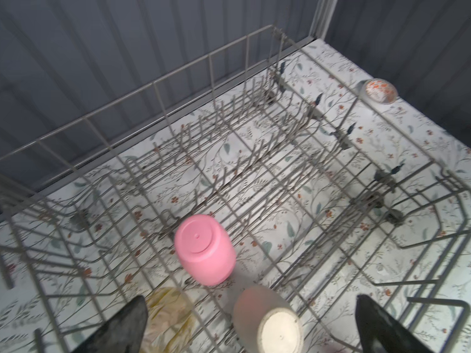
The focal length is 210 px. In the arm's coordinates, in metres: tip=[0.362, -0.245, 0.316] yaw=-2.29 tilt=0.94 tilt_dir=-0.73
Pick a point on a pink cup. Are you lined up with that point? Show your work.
Pink cup: pixel (205, 251)
Spot straight below the gripper: (245, 305)
Gap right in the picture ≈ -0.049 m
Gap up in the picture ≈ 0.054 m
Picture right, in the arm's axes = (cos(yaw), sin(yaw)) = (cos(-2.29), sin(-2.29)) = (-0.659, -0.752)
Picture up, in the arm's axes = (-sin(yaw), cos(yaw)) = (0.752, -0.659)
Move = gap right × picture right + gap up × picture up = -0.049 × (-0.659, -0.752) + 0.054 × (0.752, -0.659) = (0.073, 0.001) m
Goal = tip + move = (0.362, -0.245) + (0.073, 0.001) = (0.435, -0.244) m
Distance to move = √(0.073² + 0.001²) = 0.073 m
Lined up (within 0.02 m)? 0.073 ≥ 0.02, so no
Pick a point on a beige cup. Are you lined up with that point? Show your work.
Beige cup: pixel (268, 326)
Spot straight below the gripper: (245, 305)
Gap right in the picture ≈ 0.023 m
Gap up in the picture ≈ -0.019 m
Picture right, in the arm's axes = (cos(yaw), sin(yaw)) = (cos(-2.29), sin(-2.29)) = (-0.659, -0.752)
Picture up, in the arm's axes = (-sin(yaw), cos(yaw)) = (0.752, -0.659)
Move = gap right × picture right + gap up × picture up = 0.023 × (-0.659, -0.752) + (-0.019) × (0.752, -0.659) = (-0.029, -0.005) m
Goal = tip + move = (0.362, -0.245) + (-0.029, -0.005) = (0.333, -0.250) m
Distance to move = √((-0.029)² + (-0.005)²) = 0.029 m
Lined up (within 0.02 m)? 0.029 ≥ 0.02, so no
